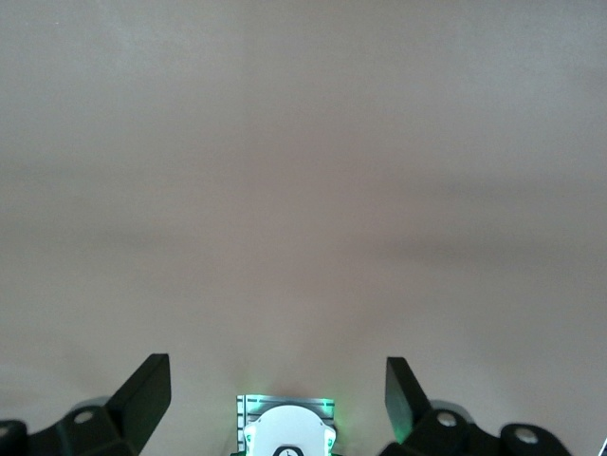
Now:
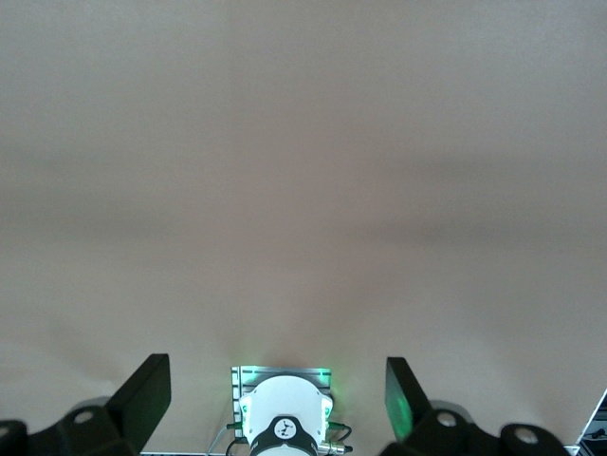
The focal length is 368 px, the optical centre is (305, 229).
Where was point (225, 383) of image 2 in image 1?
[230, 411]
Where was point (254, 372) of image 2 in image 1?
[259, 401]
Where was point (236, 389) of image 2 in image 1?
[241, 418]
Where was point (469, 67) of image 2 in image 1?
[465, 115]
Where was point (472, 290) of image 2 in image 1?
[473, 323]
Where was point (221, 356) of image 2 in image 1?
[227, 384]
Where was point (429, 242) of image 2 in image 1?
[430, 276]
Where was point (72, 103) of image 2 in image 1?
[99, 143]
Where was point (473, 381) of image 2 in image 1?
[476, 415]
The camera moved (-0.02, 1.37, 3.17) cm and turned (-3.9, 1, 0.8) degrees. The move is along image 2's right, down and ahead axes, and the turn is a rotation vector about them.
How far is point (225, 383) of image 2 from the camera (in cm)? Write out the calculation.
Same point in image 1: (230, 411)
Lens distortion: small
Corrected for the turn = (230, 411) rotated by (3.9, -1, -0.8) degrees = (228, 382)
Disparity in x = 228 - 225 = 3 px, too small to triangulate
Depth by eye ≈ 73.4 cm
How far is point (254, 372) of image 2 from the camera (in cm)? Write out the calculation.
Same point in image 1: (259, 401)
Lens distortion: small
Corrected for the turn = (259, 401) rotated by (3.9, -1, -0.8) degrees = (256, 372)
Disparity in x = 256 - 254 = 2 px, too small to triangulate
Depth by eye ≈ 72.3 cm
